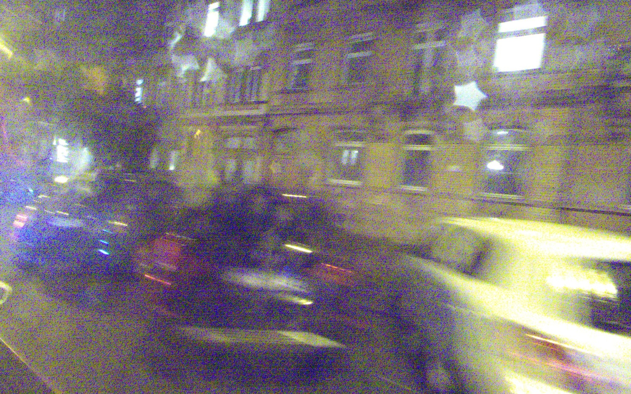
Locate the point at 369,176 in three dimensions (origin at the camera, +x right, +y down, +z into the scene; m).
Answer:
(1.98, -1.06, 12.12)

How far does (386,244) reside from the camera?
7929mm

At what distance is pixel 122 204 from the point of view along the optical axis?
442 centimetres

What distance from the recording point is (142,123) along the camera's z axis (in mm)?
19676

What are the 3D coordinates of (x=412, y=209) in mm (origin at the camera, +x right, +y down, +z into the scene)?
(3301, 113, 11234)

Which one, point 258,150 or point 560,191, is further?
point 258,150

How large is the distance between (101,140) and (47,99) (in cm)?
1685

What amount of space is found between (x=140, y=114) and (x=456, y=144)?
15.9 m

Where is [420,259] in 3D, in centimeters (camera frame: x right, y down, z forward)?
(115, 58, 361)

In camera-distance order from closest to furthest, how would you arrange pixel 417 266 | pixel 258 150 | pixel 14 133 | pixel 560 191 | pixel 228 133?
pixel 417 266 → pixel 560 191 → pixel 258 150 → pixel 228 133 → pixel 14 133

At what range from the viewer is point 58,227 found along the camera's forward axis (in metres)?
4.18

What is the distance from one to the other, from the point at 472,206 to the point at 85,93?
18637mm

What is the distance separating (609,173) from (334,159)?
9.07m

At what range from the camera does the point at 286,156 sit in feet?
47.8

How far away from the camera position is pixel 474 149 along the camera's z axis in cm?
1030

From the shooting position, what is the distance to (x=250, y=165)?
607 inches

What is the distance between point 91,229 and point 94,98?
1613cm

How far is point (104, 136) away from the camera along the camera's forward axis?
640 inches

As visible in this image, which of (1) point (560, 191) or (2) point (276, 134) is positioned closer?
(1) point (560, 191)

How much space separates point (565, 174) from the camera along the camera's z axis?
8977 mm

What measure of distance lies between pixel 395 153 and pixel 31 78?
31843mm

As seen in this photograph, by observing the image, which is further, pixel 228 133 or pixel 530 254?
pixel 228 133

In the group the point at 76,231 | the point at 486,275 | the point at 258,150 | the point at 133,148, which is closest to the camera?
the point at 486,275
